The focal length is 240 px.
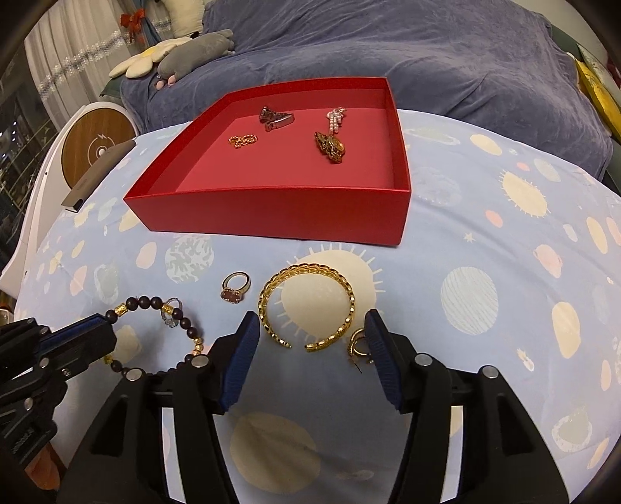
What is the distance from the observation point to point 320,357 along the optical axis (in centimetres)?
12.6

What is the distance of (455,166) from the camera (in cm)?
19.8

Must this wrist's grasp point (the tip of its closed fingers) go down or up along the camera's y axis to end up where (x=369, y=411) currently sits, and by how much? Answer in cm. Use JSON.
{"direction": "down", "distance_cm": 4.9}

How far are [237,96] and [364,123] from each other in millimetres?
199

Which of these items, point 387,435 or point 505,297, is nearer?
point 387,435

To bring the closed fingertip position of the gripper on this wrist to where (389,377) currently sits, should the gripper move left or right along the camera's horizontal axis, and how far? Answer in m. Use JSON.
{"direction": "right", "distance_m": 0.028}

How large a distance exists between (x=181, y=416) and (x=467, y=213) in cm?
21.7

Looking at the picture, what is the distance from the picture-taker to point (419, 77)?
1.640 ft

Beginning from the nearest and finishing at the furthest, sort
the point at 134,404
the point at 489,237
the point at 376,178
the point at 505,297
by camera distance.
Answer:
1. the point at 134,404
2. the point at 505,297
3. the point at 489,237
4. the point at 376,178

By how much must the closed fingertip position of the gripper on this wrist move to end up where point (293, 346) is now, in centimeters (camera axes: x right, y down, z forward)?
(-1.1, 1.9, 0.2)

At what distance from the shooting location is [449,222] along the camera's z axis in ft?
0.533

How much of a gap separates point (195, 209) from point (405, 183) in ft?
0.482

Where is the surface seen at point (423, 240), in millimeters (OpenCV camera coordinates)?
(81, -8, 158)

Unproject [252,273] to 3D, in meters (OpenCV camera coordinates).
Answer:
(-0.041, 0.015, 0.164)

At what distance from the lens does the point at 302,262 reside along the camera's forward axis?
0.163m

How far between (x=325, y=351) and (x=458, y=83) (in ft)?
2.532

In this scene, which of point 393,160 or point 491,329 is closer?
point 491,329

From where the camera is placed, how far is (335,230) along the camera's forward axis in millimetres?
156

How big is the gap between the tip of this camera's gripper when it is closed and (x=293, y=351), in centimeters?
2.4

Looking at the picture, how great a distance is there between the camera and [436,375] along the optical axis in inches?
2.53

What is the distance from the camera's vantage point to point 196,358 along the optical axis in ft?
0.244

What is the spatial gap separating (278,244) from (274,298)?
42 millimetres

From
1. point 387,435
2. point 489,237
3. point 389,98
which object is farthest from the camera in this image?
point 389,98

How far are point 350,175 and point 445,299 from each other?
0.132 m

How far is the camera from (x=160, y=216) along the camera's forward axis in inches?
7.10

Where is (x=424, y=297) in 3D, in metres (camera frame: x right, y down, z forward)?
(0.071, 0.028, 0.136)
